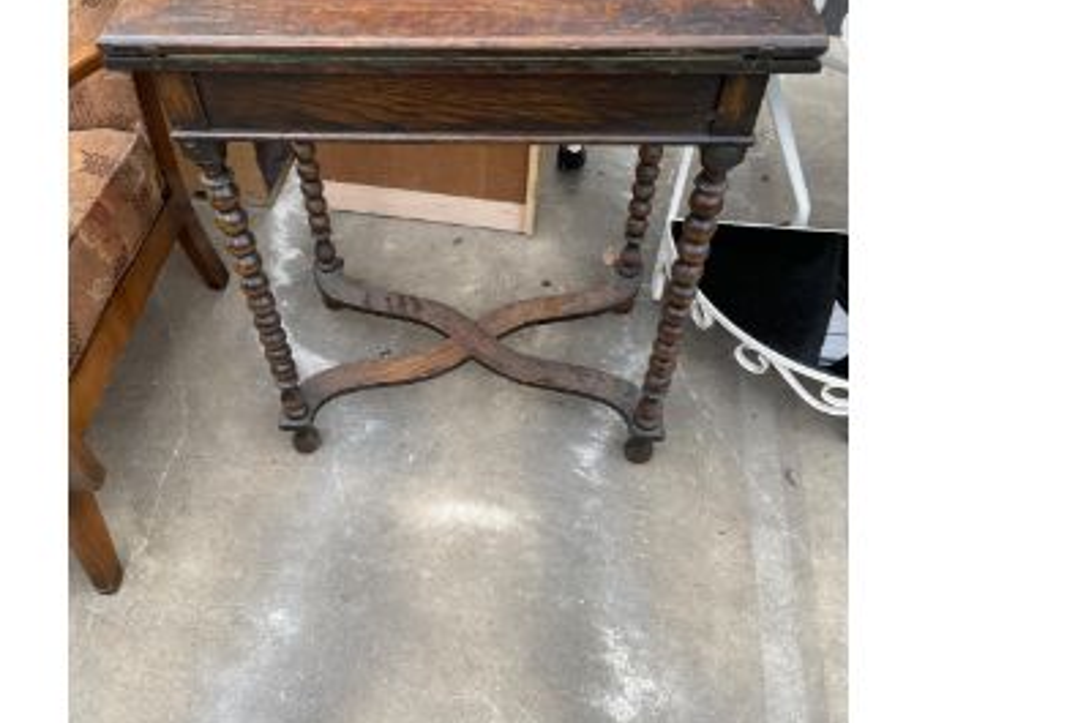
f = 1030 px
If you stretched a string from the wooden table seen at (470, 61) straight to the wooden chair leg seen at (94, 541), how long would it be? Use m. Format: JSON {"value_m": 0.75}
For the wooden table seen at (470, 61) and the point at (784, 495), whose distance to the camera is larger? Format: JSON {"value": "point at (784, 495)"}
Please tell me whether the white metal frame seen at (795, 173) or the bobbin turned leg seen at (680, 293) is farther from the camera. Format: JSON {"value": "white metal frame"}
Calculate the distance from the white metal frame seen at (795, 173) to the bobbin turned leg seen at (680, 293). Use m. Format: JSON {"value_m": 0.38}
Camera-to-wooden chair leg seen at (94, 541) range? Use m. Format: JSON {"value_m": 1.26}
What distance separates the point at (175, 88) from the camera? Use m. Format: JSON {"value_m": 1.00}
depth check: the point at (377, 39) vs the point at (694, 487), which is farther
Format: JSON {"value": "point at (694, 487)"}
